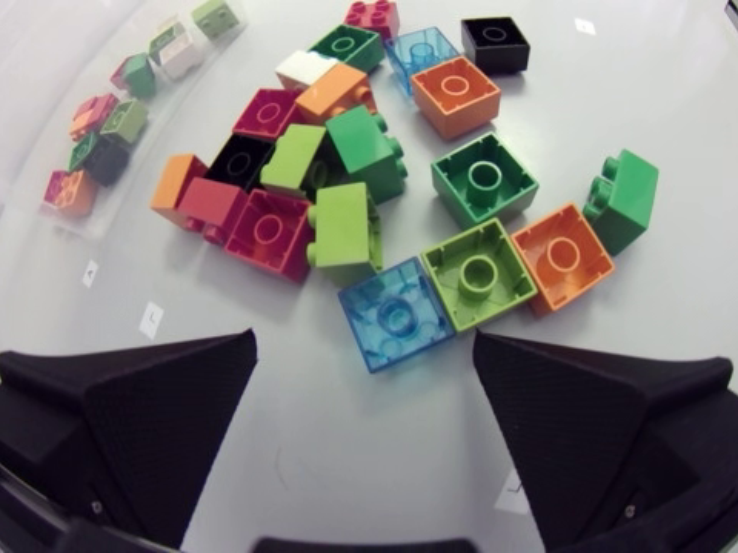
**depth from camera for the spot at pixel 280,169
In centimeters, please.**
13.5 centimeters

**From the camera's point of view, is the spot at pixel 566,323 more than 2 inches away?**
yes

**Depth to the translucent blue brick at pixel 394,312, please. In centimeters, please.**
12.1 centimeters

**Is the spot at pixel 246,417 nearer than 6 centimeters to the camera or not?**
no

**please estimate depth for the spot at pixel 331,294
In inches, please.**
5.9 inches

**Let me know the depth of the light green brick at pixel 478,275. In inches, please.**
4.9 inches

